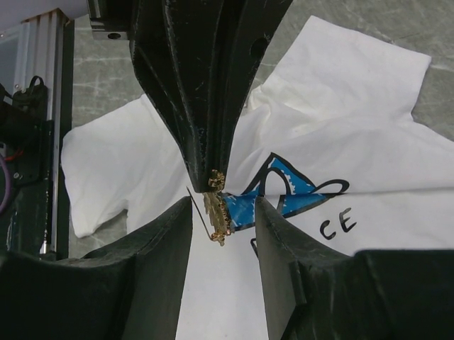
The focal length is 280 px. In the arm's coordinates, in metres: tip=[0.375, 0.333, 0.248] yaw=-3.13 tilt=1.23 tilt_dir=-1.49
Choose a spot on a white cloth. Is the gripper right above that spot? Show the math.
White cloth: at (327, 127)
Spot straight below the gripper: (222, 203)
Error right in the picture ~ 0.089 m
Error up in the picture ~ 0.135 m
Picture right, in the arm's axes = (cos(yaw), sin(yaw)) = (cos(-3.13), sin(-3.13)) = (-1.000, -0.012)
Picture up, in the arm's axes = (-sin(yaw), cos(yaw)) = (0.012, -1.000)
Move = error right * picture right + error up * picture up = 0.089 * (-1.000, -0.012) + 0.135 * (0.012, -1.000) = (-0.087, -0.136) m
New position = tip + move = (0.375, 0.333) + (-0.087, -0.136) = (0.288, 0.197) m
Distance to move = sqrt((-0.087)**2 + (-0.136)**2) = 0.161 m
Lined up (within 0.02 m)? 0.161 >= 0.02, so no
